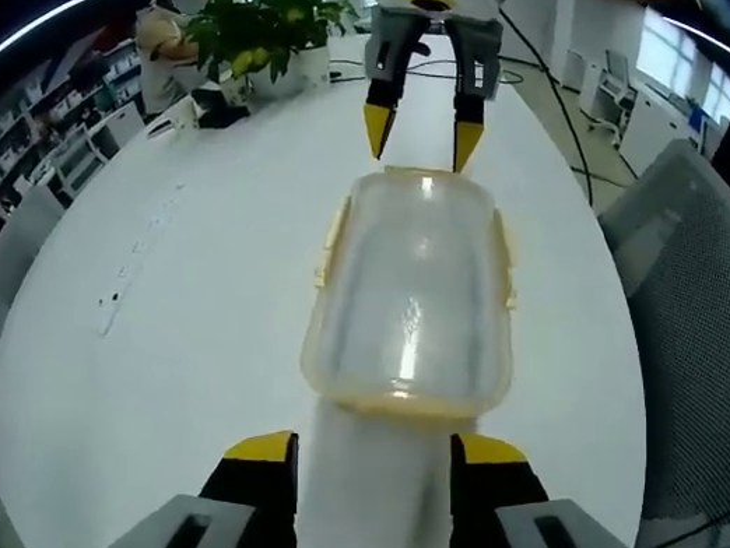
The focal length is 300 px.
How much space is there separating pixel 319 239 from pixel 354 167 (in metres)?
0.130

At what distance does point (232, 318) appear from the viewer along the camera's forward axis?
0.242 meters

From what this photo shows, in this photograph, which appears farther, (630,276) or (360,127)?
(360,127)

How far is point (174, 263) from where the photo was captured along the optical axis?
0.963 feet

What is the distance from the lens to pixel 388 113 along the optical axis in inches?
8.00

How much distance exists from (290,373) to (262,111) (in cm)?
57.8

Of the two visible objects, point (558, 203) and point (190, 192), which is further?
point (190, 192)

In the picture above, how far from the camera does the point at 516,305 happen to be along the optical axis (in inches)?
8.90

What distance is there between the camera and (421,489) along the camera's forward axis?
0.493 feet

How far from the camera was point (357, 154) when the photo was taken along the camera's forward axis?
1.249 ft

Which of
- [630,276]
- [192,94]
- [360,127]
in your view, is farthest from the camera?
[192,94]

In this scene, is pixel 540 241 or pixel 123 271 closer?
pixel 540 241

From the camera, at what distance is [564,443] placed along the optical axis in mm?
153

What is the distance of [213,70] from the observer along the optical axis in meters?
0.522

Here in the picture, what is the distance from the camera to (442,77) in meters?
0.611

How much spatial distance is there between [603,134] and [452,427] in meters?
3.520

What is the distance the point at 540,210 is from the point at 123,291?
0.513m

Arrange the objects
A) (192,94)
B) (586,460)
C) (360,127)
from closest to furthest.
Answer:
(586,460) < (360,127) < (192,94)

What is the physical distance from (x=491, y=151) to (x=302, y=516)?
0.465 meters

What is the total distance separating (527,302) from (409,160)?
23.5cm

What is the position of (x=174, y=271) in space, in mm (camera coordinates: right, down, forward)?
(-216, -7, 286)

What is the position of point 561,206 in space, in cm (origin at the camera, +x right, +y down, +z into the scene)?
(23.9, -8.8, 29.9)

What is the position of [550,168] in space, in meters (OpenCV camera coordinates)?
(0.266, -0.160, 0.350)
